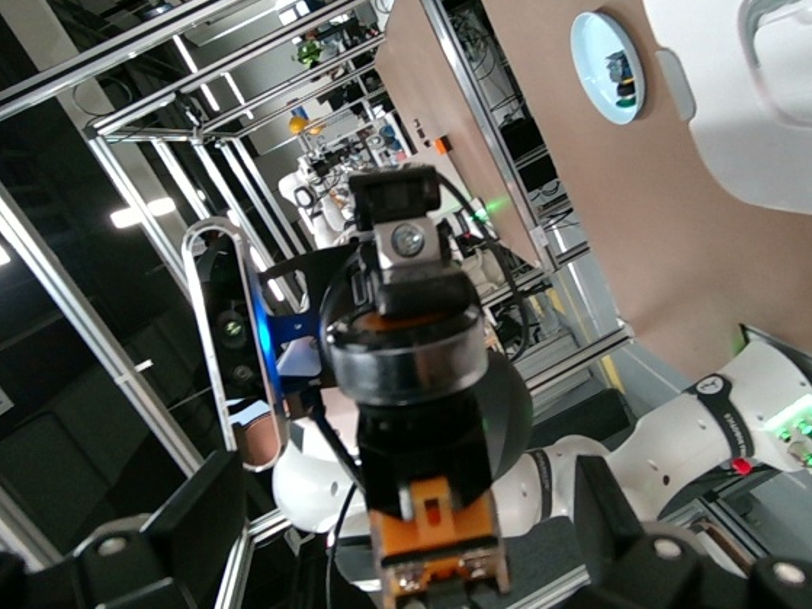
Q: In the gripper frame, how far must I translate up or down so I'm aligned with the switch at column 424, row 531?
A: Roughly 0.3 inches down.
Q: please estimate depth for the switch at column 424, row 531
A: Roughly 5.8 inches from the viewpoint.
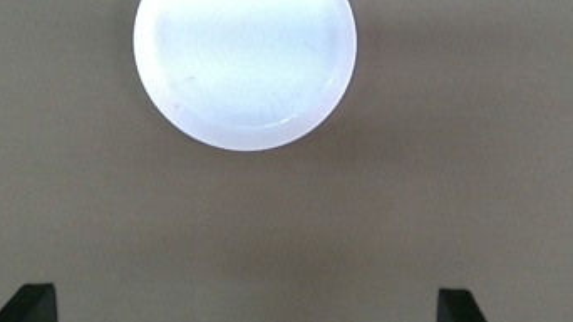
Q: In the gripper frame, how far must I translate up or down so I'm aligned with the round pale pink plate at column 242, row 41?
A: Roughly 1.5 inches up.
Q: please estimate depth for the round pale pink plate
A: Roughly 21.8 inches from the viewpoint.
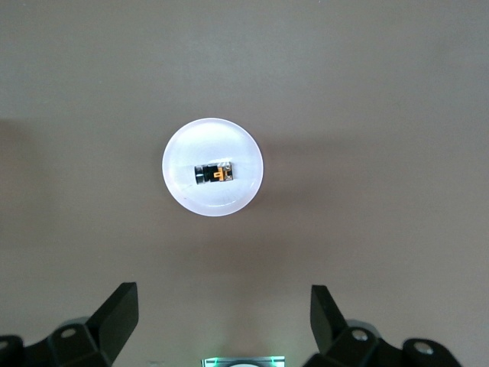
Q: In the gripper frame, how far must I translate up or down so I'm aligned with the switch at column 214, row 173?
A: Roughly 1.4 inches up.
Q: please estimate depth for the switch at column 214, row 173
A: Roughly 20.7 inches from the viewpoint.
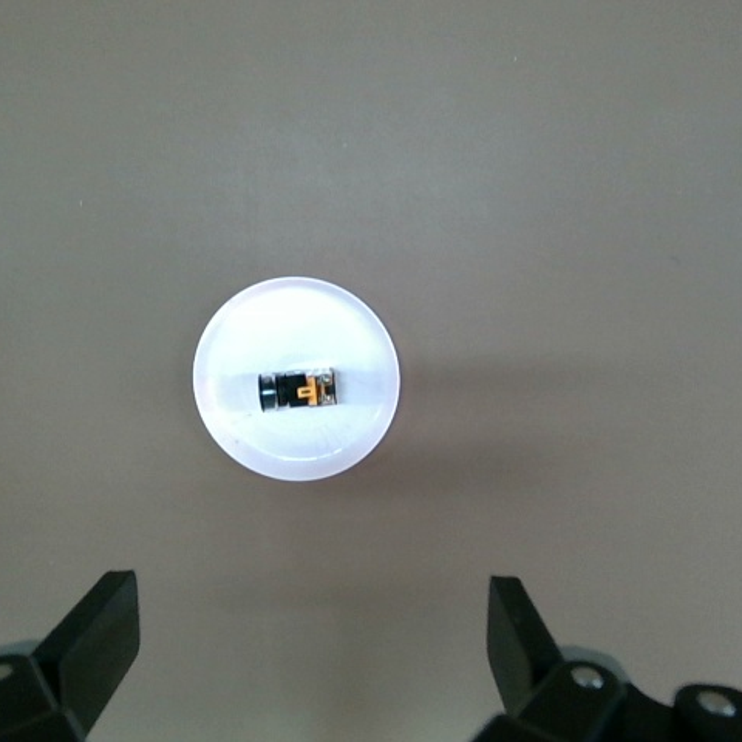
Q: In the gripper frame, how far must I translate up or down so I'm aligned with the switch?
A: Roughly 0.1 inches up.
Q: please estimate depth for the switch
A: Roughly 20.4 inches from the viewpoint.
